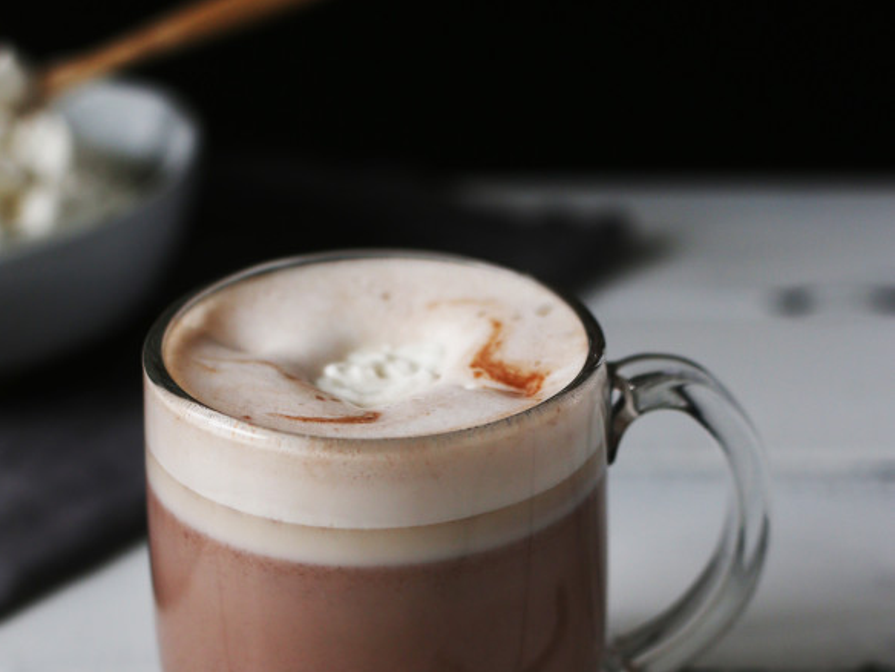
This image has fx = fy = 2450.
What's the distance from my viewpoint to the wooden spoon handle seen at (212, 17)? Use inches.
27.4 in

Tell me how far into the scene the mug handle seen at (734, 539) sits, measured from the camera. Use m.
0.468 m

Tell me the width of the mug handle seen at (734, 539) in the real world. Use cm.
3.3 cm

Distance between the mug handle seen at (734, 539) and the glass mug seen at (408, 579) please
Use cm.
8.3 cm

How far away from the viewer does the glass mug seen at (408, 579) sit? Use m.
0.415 m

